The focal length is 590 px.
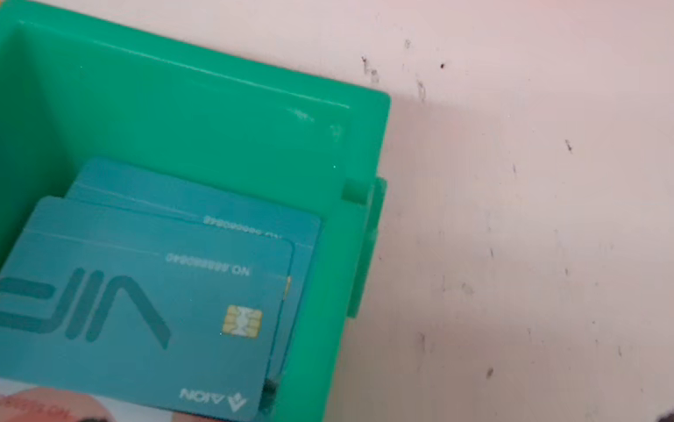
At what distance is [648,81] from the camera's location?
0.973ft

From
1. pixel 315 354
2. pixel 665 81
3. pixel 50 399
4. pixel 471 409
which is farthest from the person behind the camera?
pixel 665 81

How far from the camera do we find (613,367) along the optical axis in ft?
0.717

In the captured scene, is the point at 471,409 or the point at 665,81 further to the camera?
the point at 665,81

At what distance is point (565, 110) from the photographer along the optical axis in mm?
282

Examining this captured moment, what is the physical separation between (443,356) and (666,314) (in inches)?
3.66

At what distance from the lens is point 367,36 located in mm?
299

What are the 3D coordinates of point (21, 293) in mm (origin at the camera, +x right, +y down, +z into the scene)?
(-95, 21, 194)

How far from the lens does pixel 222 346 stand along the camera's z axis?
190mm

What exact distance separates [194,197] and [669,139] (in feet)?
0.740

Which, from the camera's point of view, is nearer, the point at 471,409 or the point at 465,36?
the point at 471,409

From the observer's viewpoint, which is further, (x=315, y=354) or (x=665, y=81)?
(x=665, y=81)

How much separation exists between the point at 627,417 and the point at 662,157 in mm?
122

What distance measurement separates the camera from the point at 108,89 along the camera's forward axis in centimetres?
19.3

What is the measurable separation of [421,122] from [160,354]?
0.479ft

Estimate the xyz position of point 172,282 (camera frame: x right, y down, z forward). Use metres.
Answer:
(-0.051, 0.020, 0.199)

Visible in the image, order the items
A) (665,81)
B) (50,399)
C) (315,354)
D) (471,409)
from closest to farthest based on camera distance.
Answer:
1. (315,354)
2. (50,399)
3. (471,409)
4. (665,81)

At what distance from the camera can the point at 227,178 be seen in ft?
0.700

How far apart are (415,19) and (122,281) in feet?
0.638

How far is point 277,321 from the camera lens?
0.195 meters

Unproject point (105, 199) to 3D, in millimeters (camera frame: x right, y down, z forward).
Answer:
(-79, -5, 213)

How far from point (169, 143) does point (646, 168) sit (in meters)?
0.212

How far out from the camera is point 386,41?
29.8 cm
